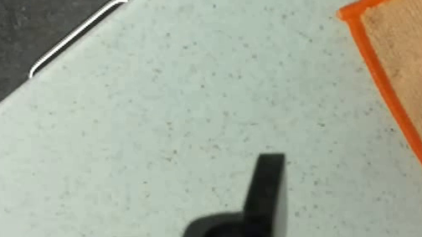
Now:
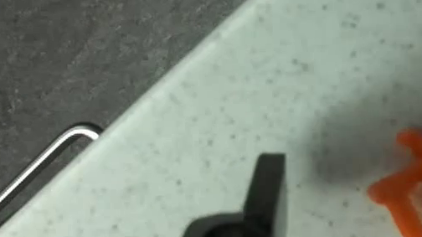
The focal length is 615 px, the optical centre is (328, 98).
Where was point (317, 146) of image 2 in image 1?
out of view
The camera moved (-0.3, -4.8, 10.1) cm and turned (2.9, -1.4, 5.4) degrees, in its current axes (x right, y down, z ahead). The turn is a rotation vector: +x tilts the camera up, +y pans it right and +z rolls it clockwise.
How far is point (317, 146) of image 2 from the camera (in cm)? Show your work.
Same point in image 1: out of view, so can't triangulate
Estimated depth ≈ 17.3 cm
